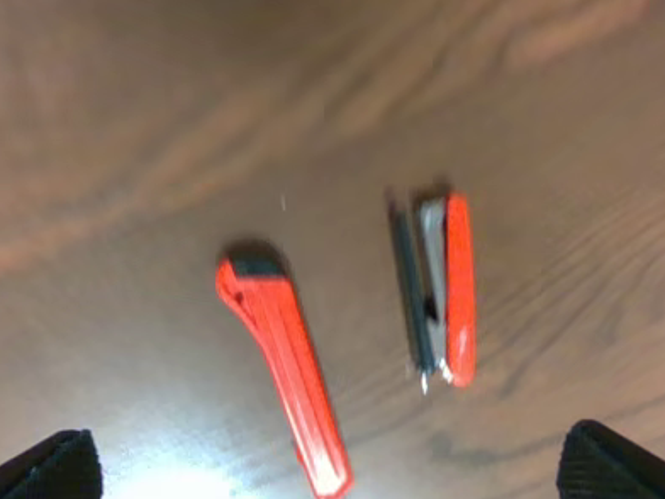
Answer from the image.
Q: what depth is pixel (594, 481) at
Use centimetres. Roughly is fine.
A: 8 centimetres from the camera.
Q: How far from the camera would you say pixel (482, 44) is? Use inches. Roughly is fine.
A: Pixel (482, 44) sits about 13 inches away.
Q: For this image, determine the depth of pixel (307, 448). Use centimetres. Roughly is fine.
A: I'd estimate 30 centimetres.
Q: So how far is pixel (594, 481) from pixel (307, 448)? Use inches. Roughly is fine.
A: That's roughly 9 inches.
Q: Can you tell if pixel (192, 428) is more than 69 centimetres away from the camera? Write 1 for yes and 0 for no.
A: 0
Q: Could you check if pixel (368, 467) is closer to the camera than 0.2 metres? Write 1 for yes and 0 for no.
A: 0
